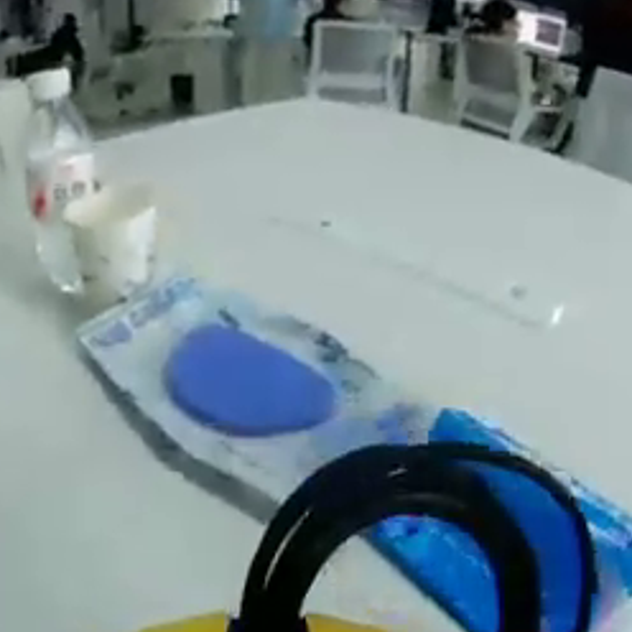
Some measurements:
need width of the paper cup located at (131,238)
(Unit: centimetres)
My estimate is 5.4 centimetres.
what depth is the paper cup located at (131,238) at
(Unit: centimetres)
Roughly 34.3 centimetres.
